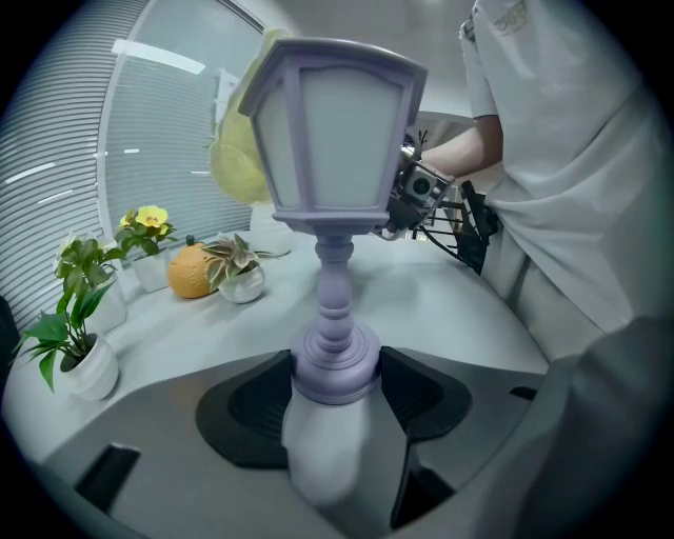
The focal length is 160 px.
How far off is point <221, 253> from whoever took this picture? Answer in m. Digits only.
0.160
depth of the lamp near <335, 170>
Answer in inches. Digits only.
1.7
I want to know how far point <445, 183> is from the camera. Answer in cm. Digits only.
13.8
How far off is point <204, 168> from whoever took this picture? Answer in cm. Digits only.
56.2
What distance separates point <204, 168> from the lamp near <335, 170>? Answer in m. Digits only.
0.958
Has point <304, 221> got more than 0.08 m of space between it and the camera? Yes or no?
no
